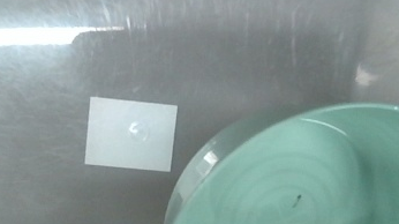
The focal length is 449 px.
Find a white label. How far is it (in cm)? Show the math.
Location: (131, 134)
Edge pixels: (86, 130), (174, 139)
Apparent size = √((174 - 86)² + (139 - 130)²) = 88 px
Physical size ≈ 4.5 cm
Depth = focal length × physical size / apparent size = 449 × 4.5 / 88 = 23.0 cm
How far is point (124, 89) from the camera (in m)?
0.230
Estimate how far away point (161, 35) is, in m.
0.228
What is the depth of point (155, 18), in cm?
22.7
